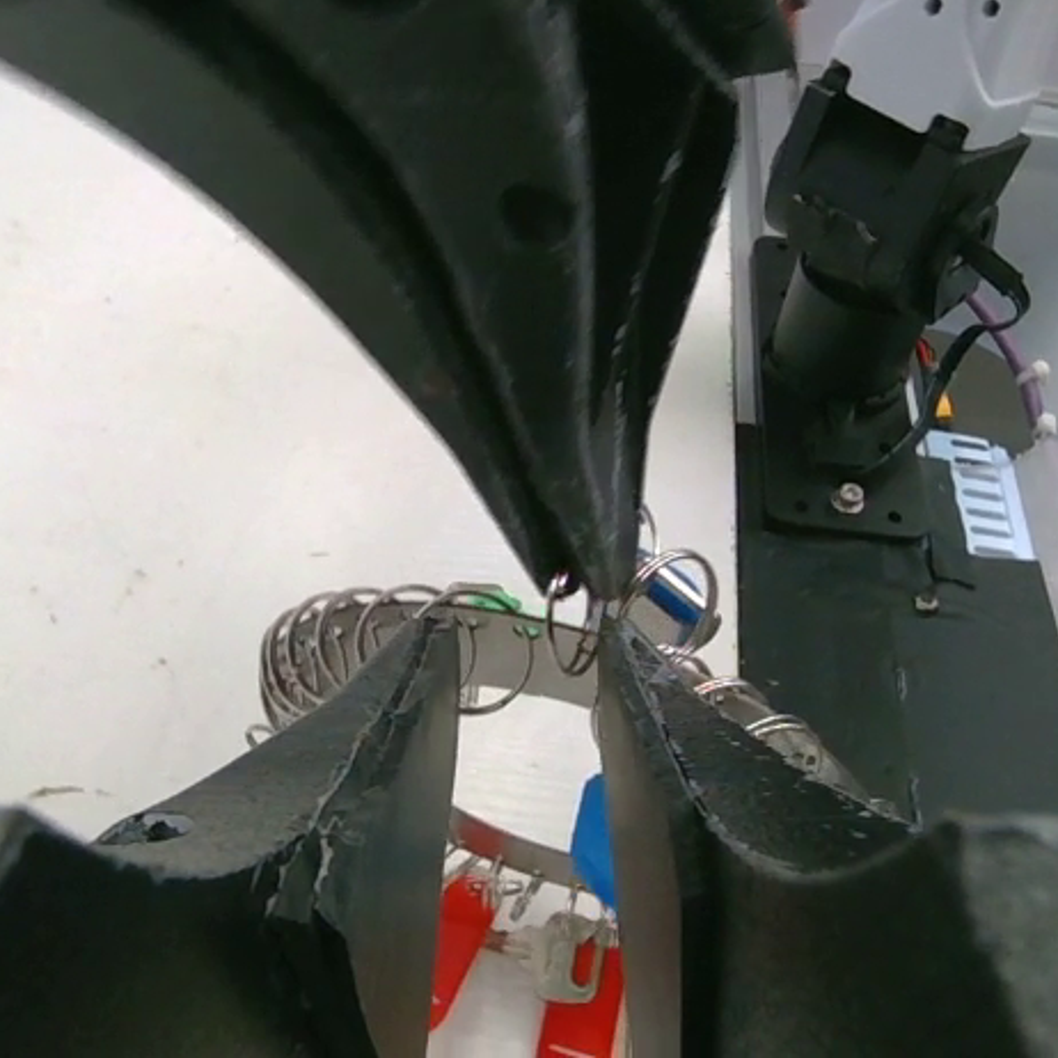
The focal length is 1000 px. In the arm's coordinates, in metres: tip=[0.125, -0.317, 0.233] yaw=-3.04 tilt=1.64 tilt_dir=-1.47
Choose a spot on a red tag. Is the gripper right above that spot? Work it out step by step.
Red tag: pixel (477, 914)
Going straight down, the gripper lands at: (526, 639)
Gap right in the picture ≈ -0.015 m
Gap up in the picture ≈ 0.035 m (measured parallel to the ground, though from here the point appears below the landing spot)
Picture right, in the arm's axes = (cos(yaw), sin(yaw)) = (cos(-3.04), sin(-3.04)) = (-0.995, -0.101)
Picture up, in the arm's axes = (-sin(yaw), cos(yaw)) = (0.101, -0.995)
Move = gap right · picture right + gap up · picture up = -0.015 · (-0.995, -0.101) + 0.035 · (0.101, -0.995) = (0.018, -0.033) m
Target = tip + move = (0.125, -0.317) + (0.018, -0.033) = (0.143, -0.350) m
Distance to move = √(0.018² + (-0.033)²) = 0.038 m
Lined up (within 0.02 m)? 0.038 ≥ 0.02, so no
